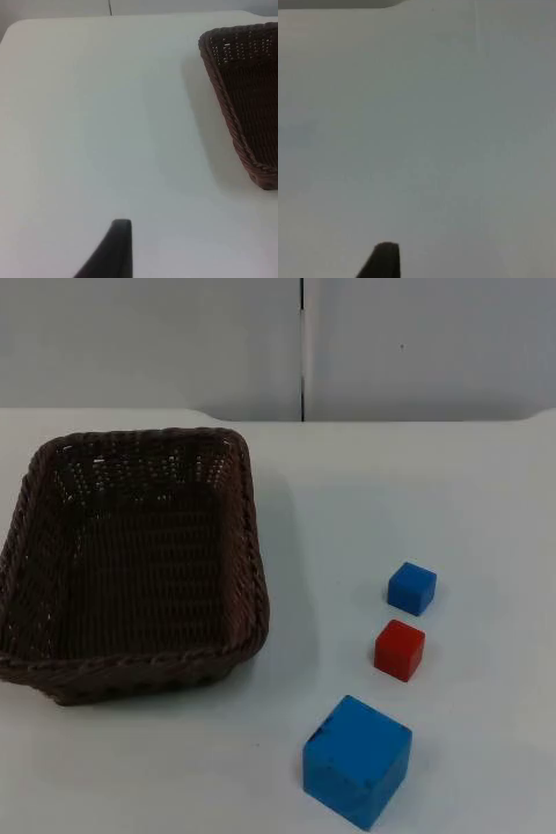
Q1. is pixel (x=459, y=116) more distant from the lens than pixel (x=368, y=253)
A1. yes

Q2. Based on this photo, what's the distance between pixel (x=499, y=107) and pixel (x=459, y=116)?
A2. 2.2 inches

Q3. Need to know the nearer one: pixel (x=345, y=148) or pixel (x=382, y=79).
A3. pixel (x=345, y=148)

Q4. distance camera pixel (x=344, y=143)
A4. 20.5 inches

